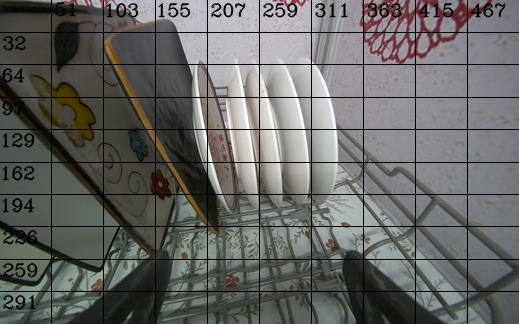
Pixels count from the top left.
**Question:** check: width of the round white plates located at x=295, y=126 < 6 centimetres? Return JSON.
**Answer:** {"result": true}

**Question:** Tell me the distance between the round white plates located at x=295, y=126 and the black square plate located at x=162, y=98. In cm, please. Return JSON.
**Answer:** {"result_cm": 12.1}

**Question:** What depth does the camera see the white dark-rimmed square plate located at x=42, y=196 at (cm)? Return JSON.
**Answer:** {"result_cm": 15.8}

